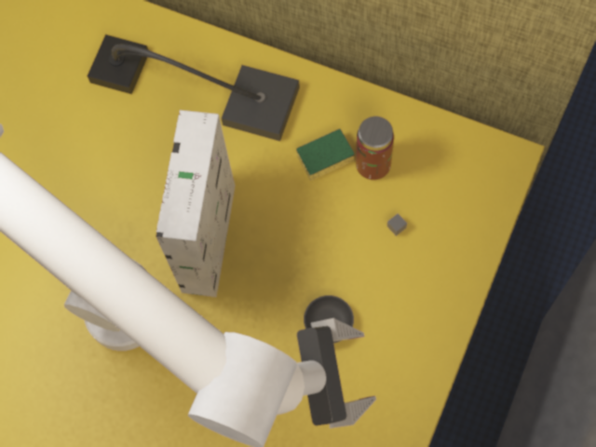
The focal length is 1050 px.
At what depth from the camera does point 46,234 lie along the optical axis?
3.913 ft

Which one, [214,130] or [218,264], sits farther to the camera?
[218,264]

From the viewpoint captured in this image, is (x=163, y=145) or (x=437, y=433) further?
(x=437, y=433)

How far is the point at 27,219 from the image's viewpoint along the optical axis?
3.923ft

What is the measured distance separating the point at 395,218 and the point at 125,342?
0.493 m

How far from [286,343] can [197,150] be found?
37.2 cm

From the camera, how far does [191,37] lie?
1945mm

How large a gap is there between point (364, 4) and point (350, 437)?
760 mm

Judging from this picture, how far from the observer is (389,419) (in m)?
1.677

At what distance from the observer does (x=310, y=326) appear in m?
1.728

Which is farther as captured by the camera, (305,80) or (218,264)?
(305,80)

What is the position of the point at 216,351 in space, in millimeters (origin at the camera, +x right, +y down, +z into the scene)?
(-91, 143, 1173)

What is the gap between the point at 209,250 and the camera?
1642 millimetres

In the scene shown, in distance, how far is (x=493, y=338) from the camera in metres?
2.646

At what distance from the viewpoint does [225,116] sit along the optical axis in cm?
184.6

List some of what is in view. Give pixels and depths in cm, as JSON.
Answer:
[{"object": "sponge", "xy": [325, 154], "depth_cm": 181.7}, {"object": "box", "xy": [196, 204], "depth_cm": 152.8}]

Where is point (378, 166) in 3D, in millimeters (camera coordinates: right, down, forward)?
(136, -96, 1769)

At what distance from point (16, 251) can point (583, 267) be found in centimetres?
111.2
